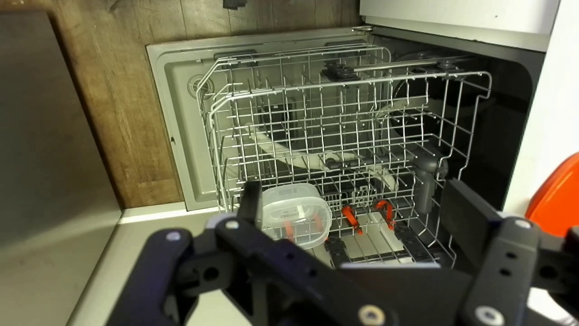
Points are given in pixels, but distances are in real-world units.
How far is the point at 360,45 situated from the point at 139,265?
41.39 inches

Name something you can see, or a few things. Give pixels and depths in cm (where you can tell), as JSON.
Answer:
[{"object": "rack", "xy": [362, 83]}, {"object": "bowl", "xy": [294, 213], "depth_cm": 77.7}]

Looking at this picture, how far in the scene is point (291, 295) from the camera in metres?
0.08

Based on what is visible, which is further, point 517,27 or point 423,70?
point 423,70

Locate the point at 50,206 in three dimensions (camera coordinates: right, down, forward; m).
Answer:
(-0.655, 0.116, 0.905)

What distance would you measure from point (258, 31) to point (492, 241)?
1.16 m

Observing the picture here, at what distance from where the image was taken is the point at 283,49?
3.494ft

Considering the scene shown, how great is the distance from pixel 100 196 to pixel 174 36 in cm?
62.4

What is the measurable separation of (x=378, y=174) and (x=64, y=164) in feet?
3.01

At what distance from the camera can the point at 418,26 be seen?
774mm

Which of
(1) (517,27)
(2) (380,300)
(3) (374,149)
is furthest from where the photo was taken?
(3) (374,149)

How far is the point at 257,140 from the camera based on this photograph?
79.5cm

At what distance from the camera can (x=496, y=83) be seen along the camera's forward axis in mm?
607

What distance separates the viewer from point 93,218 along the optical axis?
112.7 centimetres

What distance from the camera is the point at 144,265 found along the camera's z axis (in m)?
0.09

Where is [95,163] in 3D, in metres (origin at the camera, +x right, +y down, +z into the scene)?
(-0.706, -0.002, 1.197)

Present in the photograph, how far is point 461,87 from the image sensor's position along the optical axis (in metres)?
0.66
